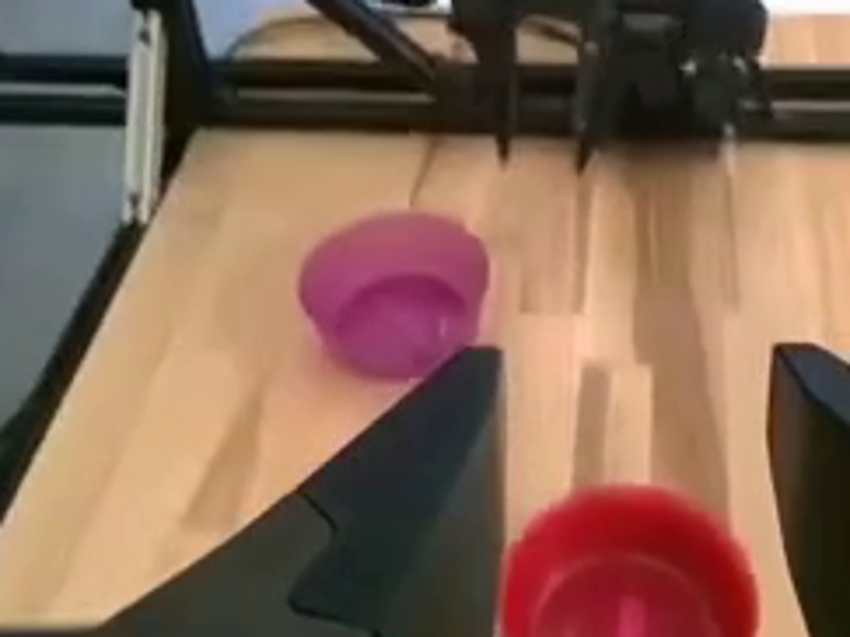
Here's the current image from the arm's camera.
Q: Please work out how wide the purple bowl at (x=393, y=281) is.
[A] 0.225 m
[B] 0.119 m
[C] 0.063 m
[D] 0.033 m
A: [B] 0.119 m
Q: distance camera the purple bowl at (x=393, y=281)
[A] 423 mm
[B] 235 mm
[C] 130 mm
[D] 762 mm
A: [D] 762 mm
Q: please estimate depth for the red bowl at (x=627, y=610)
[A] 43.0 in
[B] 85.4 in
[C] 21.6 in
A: [C] 21.6 in
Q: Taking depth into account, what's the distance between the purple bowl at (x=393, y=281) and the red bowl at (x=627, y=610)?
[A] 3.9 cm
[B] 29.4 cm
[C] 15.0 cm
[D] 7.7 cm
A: [B] 29.4 cm
